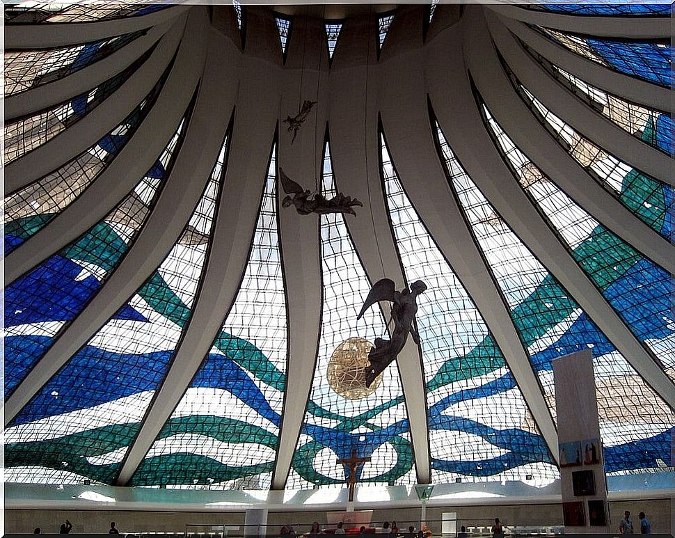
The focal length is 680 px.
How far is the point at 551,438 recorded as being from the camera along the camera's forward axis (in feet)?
107

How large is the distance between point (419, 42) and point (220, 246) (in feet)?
38.0

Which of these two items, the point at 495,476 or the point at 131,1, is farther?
the point at 495,476

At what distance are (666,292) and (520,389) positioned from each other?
29.4 feet

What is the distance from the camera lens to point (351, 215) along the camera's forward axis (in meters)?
29.1

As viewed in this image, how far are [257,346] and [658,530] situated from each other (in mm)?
19482

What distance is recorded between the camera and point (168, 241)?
27.7 meters

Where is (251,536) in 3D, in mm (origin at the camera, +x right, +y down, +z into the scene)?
(-2974, 9246, 23531)

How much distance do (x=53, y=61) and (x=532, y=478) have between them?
1127 inches

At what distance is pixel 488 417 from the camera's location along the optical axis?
111 ft

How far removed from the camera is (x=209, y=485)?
38.2 meters

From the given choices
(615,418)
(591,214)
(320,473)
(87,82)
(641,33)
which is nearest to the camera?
(641,33)

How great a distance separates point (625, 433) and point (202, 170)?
22.0m

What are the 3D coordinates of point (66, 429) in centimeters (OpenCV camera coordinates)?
(-1288, 760, 3231)

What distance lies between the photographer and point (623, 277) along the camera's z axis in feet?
85.4

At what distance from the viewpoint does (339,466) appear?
37594mm

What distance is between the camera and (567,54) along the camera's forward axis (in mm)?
20672

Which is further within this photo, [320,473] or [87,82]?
[320,473]

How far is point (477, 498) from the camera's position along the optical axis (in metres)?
34.7

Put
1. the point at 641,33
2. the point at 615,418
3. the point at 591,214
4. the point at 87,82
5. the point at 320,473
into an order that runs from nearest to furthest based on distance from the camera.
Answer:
the point at 641,33
the point at 87,82
the point at 591,214
the point at 615,418
the point at 320,473

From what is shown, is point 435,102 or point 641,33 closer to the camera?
point 641,33

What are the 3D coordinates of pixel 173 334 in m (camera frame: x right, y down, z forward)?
(-7.45, 2.97, 30.92)

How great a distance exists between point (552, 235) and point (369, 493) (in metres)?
18.5
